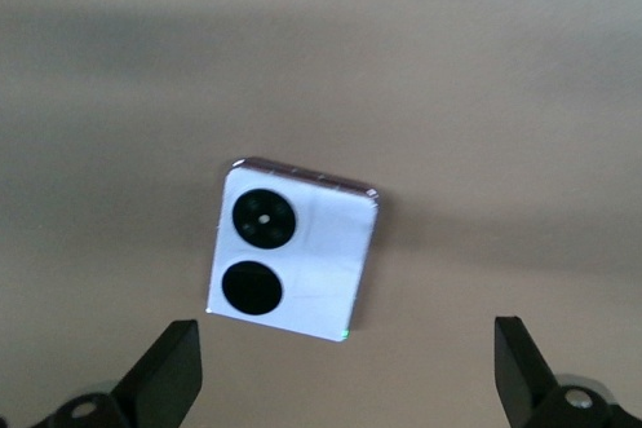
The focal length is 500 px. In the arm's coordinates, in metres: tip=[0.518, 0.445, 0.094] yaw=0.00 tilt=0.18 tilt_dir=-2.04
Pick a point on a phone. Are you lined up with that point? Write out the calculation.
Phone: pixel (295, 267)
Going straight down, the gripper lands at: (368, 226)
Error right in the image: about -0.037 m
Error up in the image: about -0.022 m
Image right, in the arm's axes = (cos(yaw), sin(yaw)) = (cos(0.00), sin(0.00)) = (1.000, 0.000)
Image up, in the arm's axes = (-sin(yaw), cos(yaw)) = (0.000, 1.000)
Move = error right * image right + error up * image up = -0.037 * (1.000, 0.000) + (-0.022) * (0.000, 1.000) = (-0.037, -0.022) m
Goal = tip + move = (0.518, 0.445) + (-0.037, -0.022) = (0.481, 0.423) m
Distance to move = sqrt((-0.037)^2 + (-0.022)^2) = 0.043 m
Lined up (within 0.02 m)? 0.043 >= 0.02, so no
